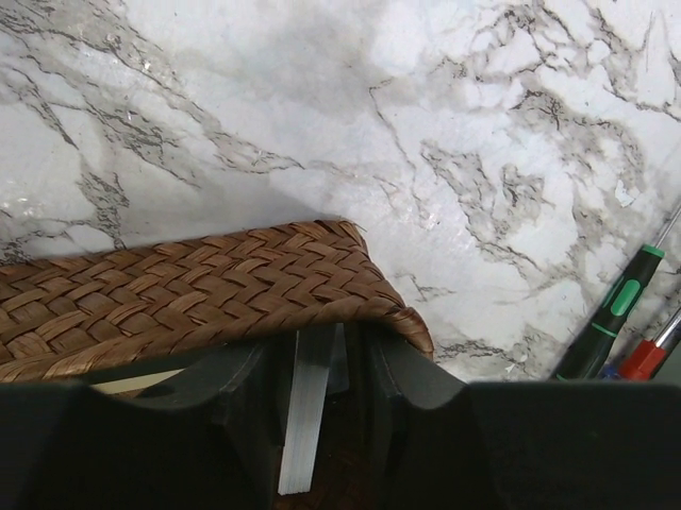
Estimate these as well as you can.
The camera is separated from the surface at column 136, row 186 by 6.2 inches.
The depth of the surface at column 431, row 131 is 6.9 inches.
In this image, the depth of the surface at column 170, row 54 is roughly 5.7 inches.
